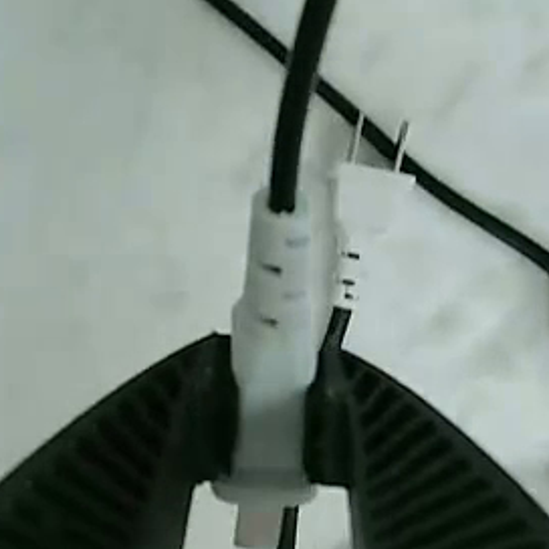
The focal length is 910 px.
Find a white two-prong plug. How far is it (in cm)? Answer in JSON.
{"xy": [368, 192], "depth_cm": 25.8}
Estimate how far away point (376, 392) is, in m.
0.12
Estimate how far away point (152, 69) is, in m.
0.26
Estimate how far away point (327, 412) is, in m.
0.12
